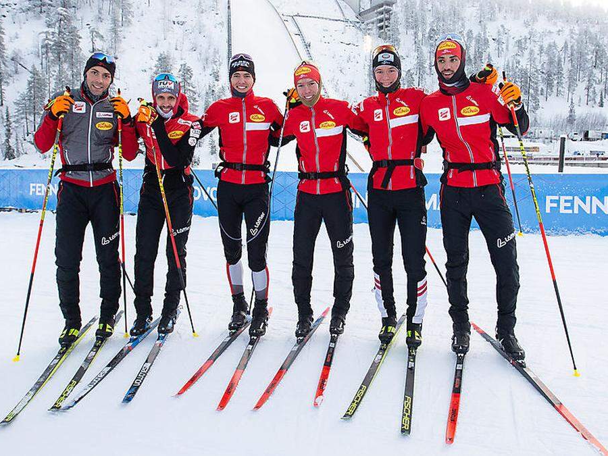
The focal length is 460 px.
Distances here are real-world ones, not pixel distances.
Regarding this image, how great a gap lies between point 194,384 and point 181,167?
5.80ft

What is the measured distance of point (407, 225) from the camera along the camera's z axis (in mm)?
3487

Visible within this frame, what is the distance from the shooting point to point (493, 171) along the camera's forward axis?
3324mm

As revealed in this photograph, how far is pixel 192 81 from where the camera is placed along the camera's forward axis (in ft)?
188

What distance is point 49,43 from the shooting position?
54480 mm

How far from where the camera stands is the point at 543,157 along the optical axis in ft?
105

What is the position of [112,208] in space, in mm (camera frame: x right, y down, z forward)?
(-1551, -159, 3729)

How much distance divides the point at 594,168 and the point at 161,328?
2602 cm

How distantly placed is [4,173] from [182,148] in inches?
515

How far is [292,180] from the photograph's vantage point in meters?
11.0

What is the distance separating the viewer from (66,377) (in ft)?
10.8

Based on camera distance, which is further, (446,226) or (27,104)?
(27,104)

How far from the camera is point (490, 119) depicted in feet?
10.8

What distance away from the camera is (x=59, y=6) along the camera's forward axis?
69907 mm

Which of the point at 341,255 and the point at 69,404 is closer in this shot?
the point at 69,404

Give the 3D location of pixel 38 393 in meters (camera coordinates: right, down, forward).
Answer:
(-1.77, 1.10, 3.06)

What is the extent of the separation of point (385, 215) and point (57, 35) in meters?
61.4

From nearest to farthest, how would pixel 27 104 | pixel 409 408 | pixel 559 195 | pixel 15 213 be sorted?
pixel 409 408 → pixel 559 195 → pixel 15 213 → pixel 27 104

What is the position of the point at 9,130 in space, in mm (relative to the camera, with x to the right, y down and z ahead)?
(-30005, -9970, 46793)

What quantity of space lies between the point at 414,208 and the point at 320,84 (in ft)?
4.10

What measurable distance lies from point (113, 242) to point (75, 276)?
403mm

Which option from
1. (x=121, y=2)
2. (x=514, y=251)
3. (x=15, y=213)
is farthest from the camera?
(x=121, y=2)

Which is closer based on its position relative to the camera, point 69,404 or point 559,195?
point 69,404
